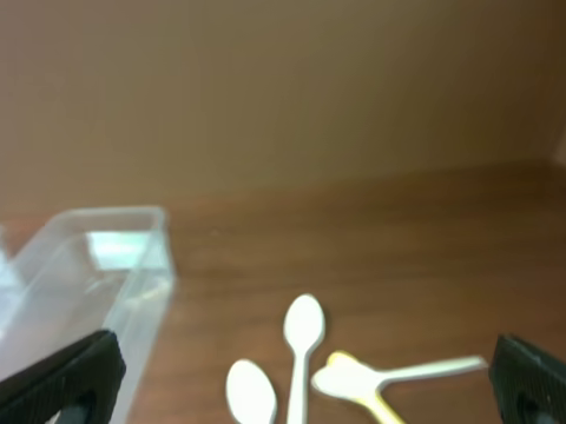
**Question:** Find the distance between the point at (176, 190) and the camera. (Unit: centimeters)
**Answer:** approx. 63.7 cm

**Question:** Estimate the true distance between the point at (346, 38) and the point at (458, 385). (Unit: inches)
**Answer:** approx. 17.5 in

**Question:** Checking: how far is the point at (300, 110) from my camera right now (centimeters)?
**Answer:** approx. 57.5 cm

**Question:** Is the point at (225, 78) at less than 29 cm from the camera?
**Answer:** no

